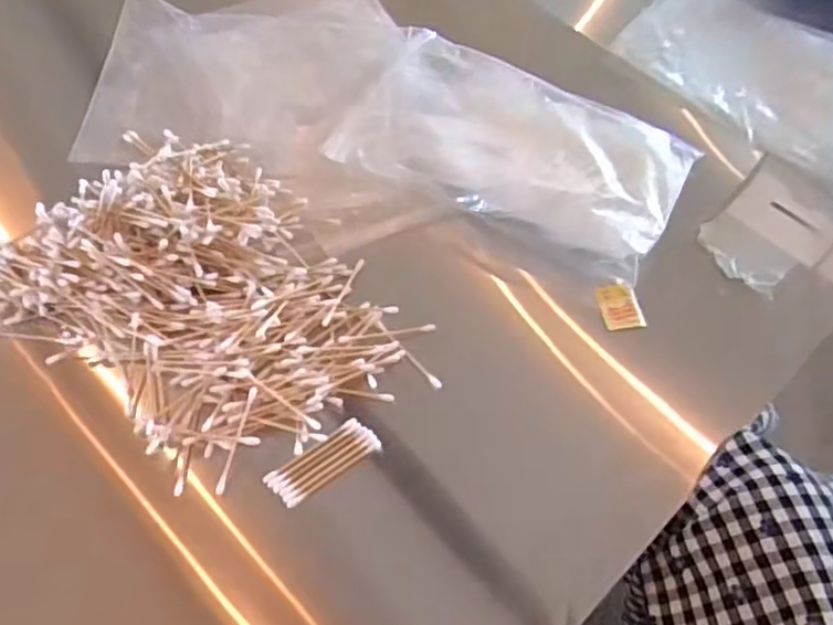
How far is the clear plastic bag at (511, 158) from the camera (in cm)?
58.2
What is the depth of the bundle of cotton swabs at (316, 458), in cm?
45.7
